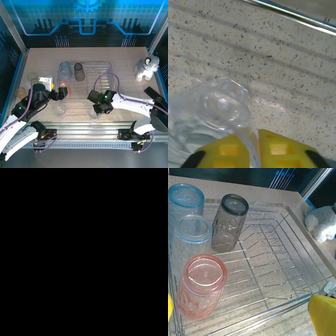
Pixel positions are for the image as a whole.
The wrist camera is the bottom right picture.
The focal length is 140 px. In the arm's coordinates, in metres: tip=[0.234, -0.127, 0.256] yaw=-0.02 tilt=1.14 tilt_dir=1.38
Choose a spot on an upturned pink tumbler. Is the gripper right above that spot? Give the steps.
Upturned pink tumbler: at (202, 283)
Going straight down, the gripper lands at: (198, 334)
Error right in the image ≈ -0.020 m (as if seen from straight overhead; perspective puts the point's pixel right of the landing spot)
Error up in the image ≈ 0.044 m
Image right, in the arm's axes = (cos(yaw), sin(yaw)) = (cos(-0.02), sin(-0.02)) = (1.000, -0.020)
Image up, in the arm's axes = (-sin(yaw), cos(yaw)) = (0.020, 1.000)
Move = error right × image right + error up × image up = -0.020 × (1.000, -0.020) + 0.044 × (0.020, 1.000) = (-0.019, 0.044) m
Goal = tip + move = (0.234, -0.127) + (-0.019, 0.044) = (0.215, -0.083) m
Distance to move = √((-0.019)² + 0.044²) = 0.048 m
Lined up (within 0.02 m)? 0.048 ≥ 0.02, so no
